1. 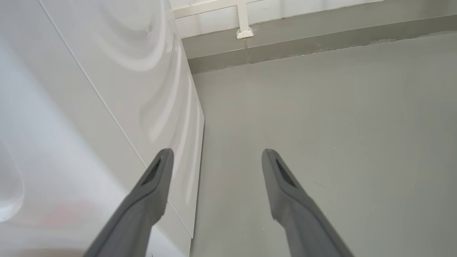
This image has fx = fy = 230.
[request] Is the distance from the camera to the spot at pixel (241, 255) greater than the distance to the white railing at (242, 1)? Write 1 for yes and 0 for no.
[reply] 0
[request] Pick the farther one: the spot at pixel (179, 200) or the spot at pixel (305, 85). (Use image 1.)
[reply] Comparing how far the spot at pixel (179, 200) and the spot at pixel (305, 85) are from the camera, the farther is the spot at pixel (305, 85).
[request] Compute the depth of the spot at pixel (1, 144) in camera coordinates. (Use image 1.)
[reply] Relative to the camera, the spot at pixel (1, 144) sits at a depth of 18.2 centimetres.
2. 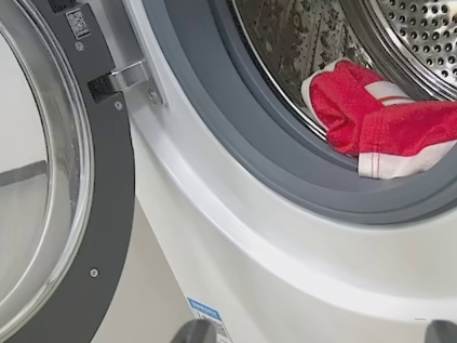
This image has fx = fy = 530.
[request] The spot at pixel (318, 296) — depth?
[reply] The spot at pixel (318, 296) is at a depth of 46.5 centimetres.
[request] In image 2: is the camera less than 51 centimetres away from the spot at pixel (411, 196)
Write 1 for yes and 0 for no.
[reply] 1
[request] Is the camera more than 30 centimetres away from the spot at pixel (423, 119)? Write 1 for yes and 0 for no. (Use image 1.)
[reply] 1
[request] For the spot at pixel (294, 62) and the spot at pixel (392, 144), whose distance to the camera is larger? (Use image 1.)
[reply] Ranking the spot at pixel (294, 62) and the spot at pixel (392, 144) by depth, the farther comes out as the spot at pixel (294, 62).
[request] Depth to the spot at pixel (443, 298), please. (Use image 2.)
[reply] The depth at the spot at pixel (443, 298) is 36.9 centimetres.
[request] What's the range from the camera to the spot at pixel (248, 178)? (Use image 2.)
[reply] Along the camera's viewing axis, the spot at pixel (248, 178) is 49.0 centimetres out.
